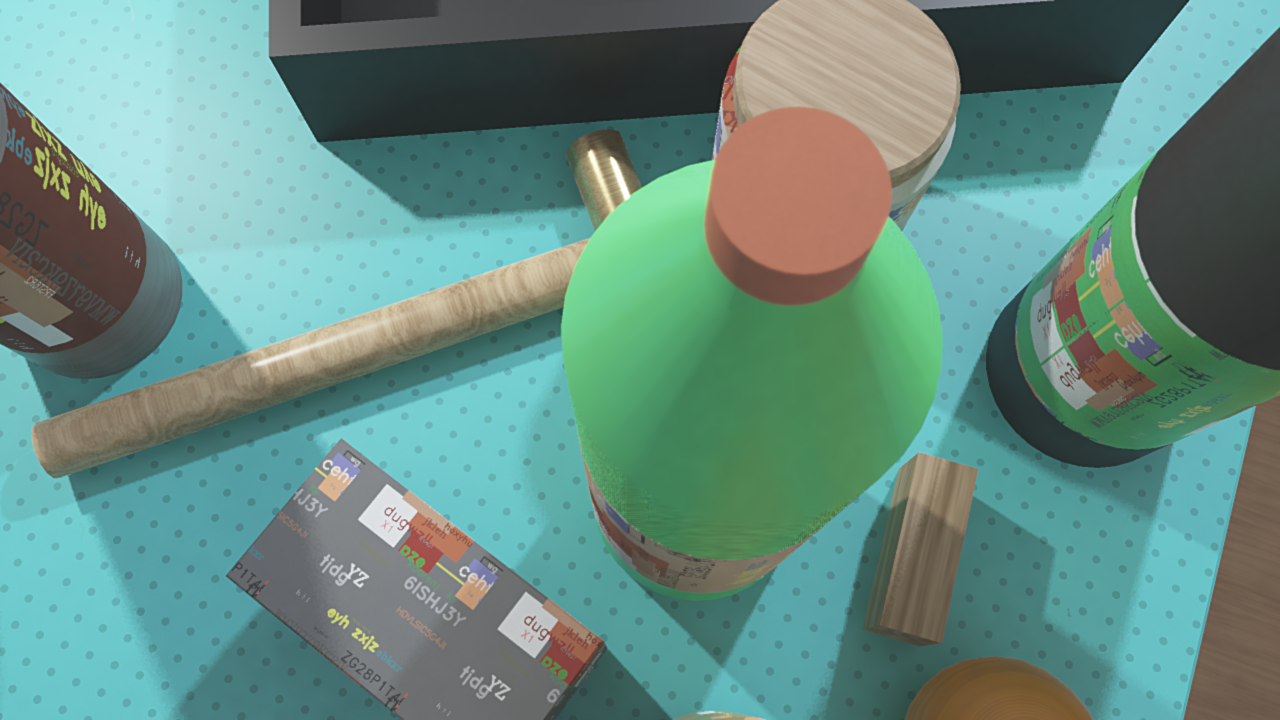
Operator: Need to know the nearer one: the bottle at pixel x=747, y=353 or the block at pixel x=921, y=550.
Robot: the bottle
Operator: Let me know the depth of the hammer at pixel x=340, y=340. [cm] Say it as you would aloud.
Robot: forty-eight centimetres
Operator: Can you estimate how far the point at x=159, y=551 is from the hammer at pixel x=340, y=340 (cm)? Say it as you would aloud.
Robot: twelve centimetres
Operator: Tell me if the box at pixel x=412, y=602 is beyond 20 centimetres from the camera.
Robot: yes
